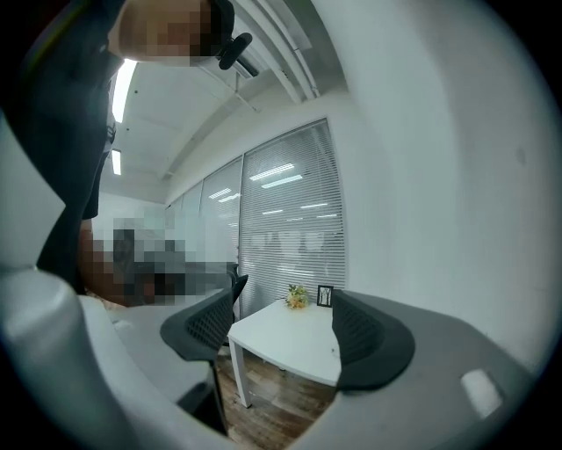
**Question:** Depth reading at the surface at 366,270 (millimetres)?
**Answer:** Around 813 millimetres.

**Question:** I wonder if the surface at 384,177 is further away from the camera than the surface at 342,152.
**Answer:** no

**Question:** What depth does the camera see the surface at 339,306 at (millimetres)?
**Answer:** Maybe 73 millimetres.

**Question:** What's the length of the vector from the surface at 342,152 to the surface at 366,270 (millimetres)?
**Answer:** They're about 953 millimetres apart.

**Question:** Quick one: depth of the surface at 221,114 (millimetres)?
**Answer:** Estimated at 2112 millimetres.

